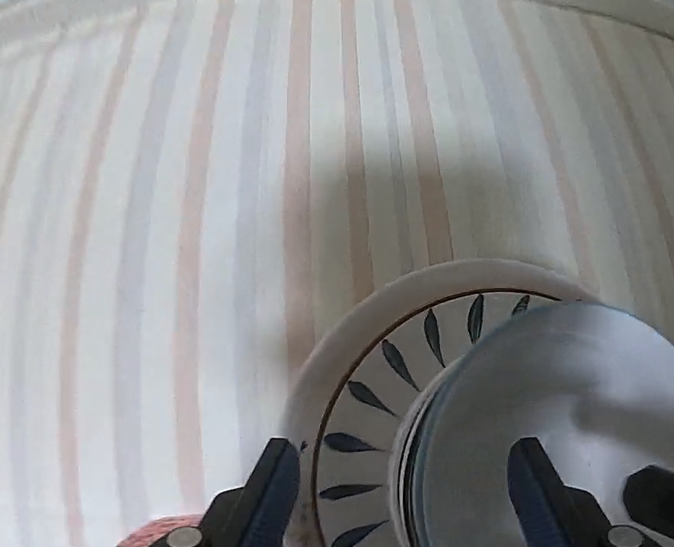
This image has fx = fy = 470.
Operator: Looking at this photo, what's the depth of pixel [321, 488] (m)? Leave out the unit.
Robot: 0.184
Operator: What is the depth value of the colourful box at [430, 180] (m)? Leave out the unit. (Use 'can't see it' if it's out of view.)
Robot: can't see it
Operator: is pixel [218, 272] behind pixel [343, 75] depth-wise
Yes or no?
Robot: No.
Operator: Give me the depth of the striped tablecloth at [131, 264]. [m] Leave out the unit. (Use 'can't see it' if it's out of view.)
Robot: 0.263
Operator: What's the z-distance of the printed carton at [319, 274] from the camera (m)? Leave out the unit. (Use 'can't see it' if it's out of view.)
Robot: can't see it
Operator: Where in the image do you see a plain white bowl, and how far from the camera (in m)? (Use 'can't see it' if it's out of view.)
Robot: [573, 401], 0.127 meters
